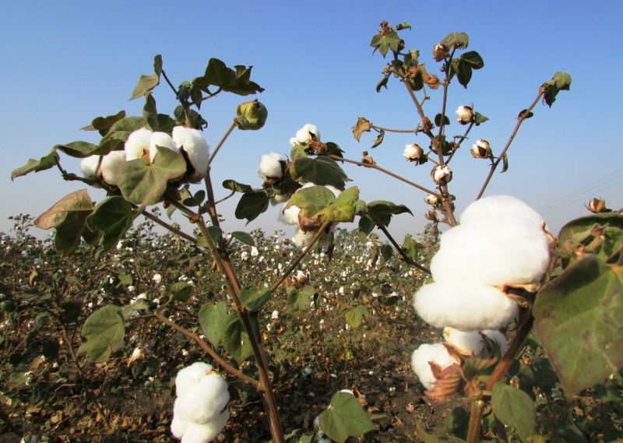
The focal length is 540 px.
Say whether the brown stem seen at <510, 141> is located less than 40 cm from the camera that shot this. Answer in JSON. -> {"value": false}
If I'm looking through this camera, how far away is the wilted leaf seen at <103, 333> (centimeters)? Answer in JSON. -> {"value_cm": 56.6}
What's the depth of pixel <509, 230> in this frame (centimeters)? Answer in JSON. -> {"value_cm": 32.7}
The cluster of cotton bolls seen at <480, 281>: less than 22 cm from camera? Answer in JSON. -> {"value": false}
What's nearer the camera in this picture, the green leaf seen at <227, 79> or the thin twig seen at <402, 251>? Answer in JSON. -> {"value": "green leaf"}
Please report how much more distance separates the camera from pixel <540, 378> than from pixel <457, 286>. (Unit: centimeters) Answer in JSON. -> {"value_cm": 31.6}
